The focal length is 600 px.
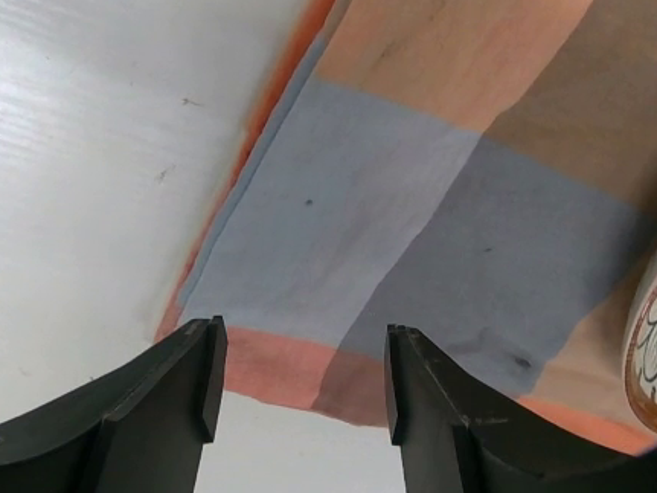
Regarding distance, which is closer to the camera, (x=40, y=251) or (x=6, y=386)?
(x=40, y=251)

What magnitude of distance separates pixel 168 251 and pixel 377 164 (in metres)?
0.078

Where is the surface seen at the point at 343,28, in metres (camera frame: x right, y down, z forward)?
(0.004, -0.059, 0.166)

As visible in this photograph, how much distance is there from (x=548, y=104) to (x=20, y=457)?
7.13 inches

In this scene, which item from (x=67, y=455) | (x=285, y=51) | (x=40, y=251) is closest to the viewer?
(x=67, y=455)

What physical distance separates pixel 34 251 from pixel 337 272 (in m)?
0.104

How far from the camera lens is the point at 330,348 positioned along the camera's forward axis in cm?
24.4

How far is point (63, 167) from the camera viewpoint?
183mm

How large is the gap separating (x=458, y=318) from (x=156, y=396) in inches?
6.62

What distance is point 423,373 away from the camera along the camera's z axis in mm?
107

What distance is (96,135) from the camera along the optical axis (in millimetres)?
179

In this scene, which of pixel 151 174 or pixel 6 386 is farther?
pixel 6 386

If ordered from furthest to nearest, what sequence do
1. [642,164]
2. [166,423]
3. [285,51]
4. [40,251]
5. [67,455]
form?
[642,164] > [40,251] > [285,51] > [166,423] > [67,455]

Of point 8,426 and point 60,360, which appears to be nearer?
point 8,426

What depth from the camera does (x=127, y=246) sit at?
0.203m

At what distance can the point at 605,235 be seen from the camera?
0.238 metres

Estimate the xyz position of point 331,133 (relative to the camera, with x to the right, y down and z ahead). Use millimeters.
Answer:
(1, -35, 187)

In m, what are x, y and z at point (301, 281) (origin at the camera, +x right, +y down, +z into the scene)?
(-0.010, 0.013, 0.221)

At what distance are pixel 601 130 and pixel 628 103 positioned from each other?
12 mm

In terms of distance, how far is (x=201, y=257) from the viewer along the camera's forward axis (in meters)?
0.206

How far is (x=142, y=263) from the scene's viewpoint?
20.9 cm

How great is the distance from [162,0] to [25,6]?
35 millimetres

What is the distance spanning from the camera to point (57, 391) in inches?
9.31
